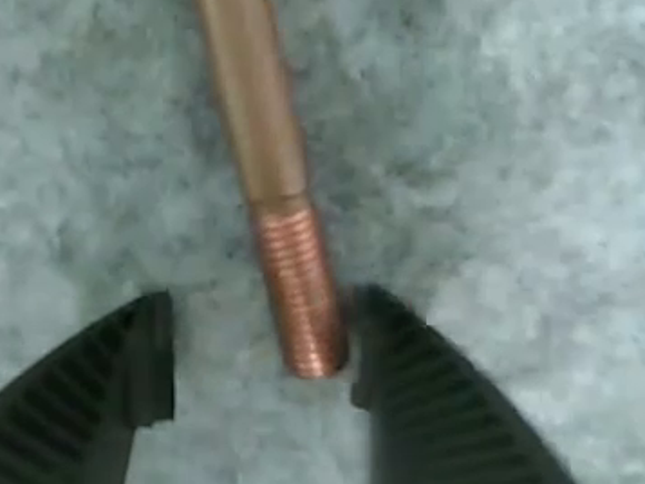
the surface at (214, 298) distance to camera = 12.3 centimetres
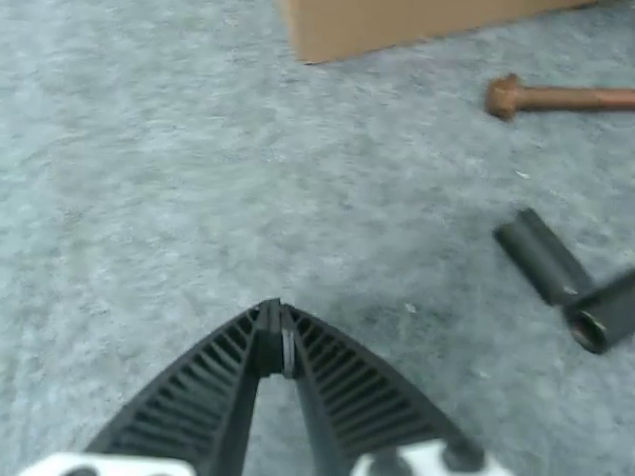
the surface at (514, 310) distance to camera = 18.2 centimetres
